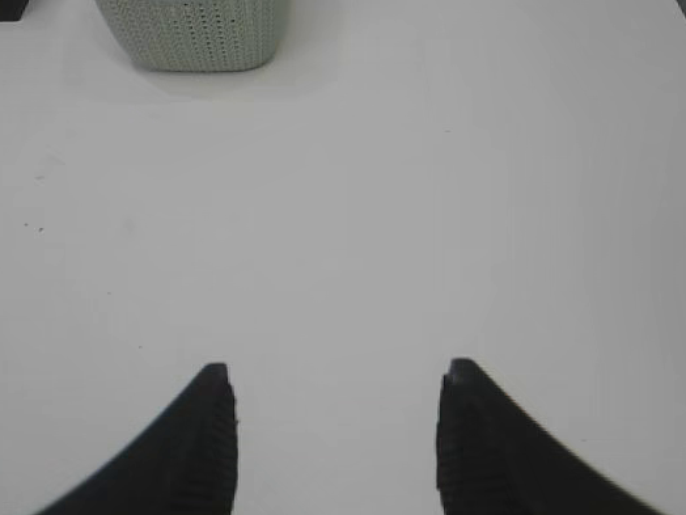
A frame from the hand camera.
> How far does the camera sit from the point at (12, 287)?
0.403 m
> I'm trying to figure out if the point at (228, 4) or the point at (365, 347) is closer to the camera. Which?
the point at (365, 347)
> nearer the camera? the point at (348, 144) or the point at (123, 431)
the point at (123, 431)
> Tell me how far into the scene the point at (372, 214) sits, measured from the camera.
0.437 m
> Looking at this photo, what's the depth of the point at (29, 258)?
0.416 m
